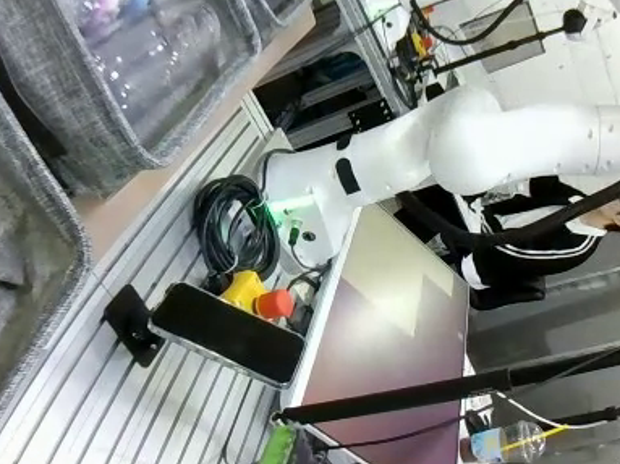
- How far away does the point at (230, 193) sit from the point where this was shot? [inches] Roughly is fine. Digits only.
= 33
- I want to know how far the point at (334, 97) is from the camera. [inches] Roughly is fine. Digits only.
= 100
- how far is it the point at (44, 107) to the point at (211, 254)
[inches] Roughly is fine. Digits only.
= 18
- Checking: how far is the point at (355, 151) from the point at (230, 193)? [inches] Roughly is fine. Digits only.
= 8
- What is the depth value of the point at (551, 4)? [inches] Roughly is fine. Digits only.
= 107
